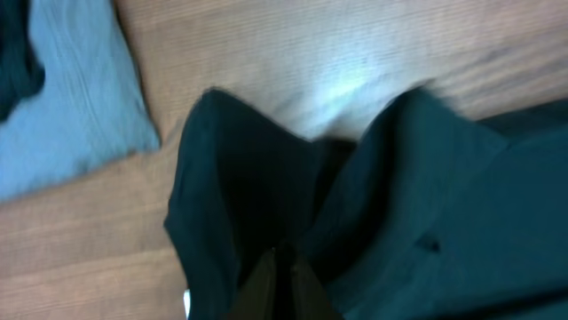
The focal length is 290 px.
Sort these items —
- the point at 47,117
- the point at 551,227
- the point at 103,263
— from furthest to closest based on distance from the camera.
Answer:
1. the point at 103,263
2. the point at 551,227
3. the point at 47,117

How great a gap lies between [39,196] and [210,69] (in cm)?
21.7

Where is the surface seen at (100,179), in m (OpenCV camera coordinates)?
(-0.182, 0.018, 0.283)

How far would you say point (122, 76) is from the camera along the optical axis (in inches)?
9.17

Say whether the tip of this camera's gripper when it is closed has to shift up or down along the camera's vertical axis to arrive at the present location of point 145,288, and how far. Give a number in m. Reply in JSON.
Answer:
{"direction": "down", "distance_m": 0.096}

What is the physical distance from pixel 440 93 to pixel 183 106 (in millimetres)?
238

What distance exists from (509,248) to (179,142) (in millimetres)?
321

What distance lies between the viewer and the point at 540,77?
25.5cm

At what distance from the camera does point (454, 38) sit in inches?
10.07

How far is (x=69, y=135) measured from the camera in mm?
225

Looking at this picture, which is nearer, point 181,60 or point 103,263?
point 181,60

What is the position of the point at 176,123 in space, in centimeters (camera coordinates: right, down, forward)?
(-10.4, -3.6, 27.4)

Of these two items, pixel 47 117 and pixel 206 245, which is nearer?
pixel 47 117

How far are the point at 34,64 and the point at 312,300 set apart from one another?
270 mm

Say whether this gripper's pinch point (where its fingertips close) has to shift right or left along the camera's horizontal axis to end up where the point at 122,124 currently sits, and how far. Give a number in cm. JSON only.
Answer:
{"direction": "left", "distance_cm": 13.2}

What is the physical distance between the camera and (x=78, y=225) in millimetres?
288

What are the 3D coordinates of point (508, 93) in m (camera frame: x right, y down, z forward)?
(0.202, -0.060, 0.258)

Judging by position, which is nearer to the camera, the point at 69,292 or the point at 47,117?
the point at 47,117

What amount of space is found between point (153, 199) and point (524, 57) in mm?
368

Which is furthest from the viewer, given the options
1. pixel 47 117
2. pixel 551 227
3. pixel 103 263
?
pixel 103 263

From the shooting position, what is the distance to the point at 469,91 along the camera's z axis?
0.851ft

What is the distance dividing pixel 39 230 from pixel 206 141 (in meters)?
0.200

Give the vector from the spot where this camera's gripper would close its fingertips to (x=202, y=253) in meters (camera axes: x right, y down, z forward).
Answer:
(-0.078, 0.056, 0.182)

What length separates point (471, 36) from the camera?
0.255 meters

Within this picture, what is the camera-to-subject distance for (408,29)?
0.257m

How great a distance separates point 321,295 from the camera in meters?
0.064

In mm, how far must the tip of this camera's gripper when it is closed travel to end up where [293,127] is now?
186
